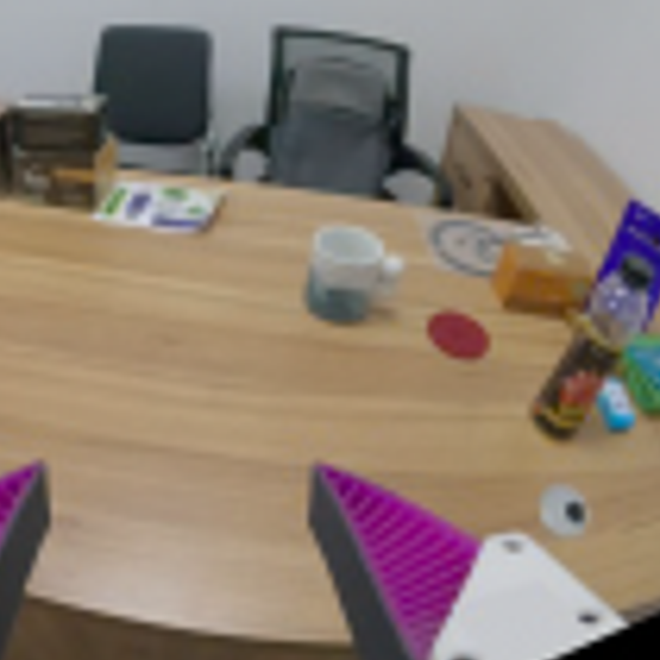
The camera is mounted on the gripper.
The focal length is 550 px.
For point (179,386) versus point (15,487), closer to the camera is point (15,487).
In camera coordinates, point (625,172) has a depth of 140 centimetres.
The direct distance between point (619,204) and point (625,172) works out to 22 centimetres.
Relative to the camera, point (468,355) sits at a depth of 70 centimetres.
